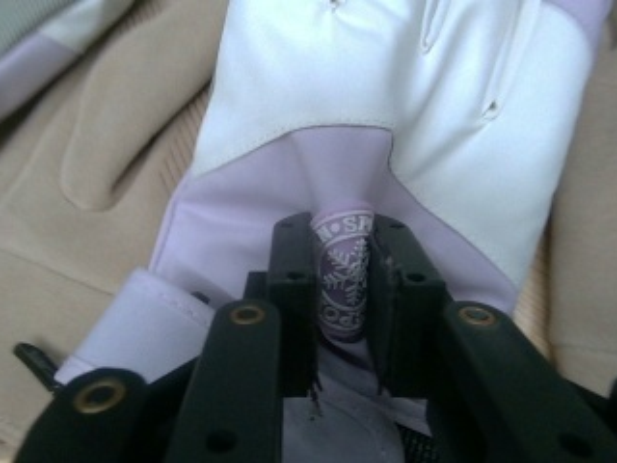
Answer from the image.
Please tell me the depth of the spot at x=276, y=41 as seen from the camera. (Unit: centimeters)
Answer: 9.5
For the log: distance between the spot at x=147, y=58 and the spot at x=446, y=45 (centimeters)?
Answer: 10.1
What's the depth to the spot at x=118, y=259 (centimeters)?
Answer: 13.5
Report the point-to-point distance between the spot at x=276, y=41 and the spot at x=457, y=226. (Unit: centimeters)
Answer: 6.1
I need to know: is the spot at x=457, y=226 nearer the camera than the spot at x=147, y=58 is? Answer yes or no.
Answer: Yes.
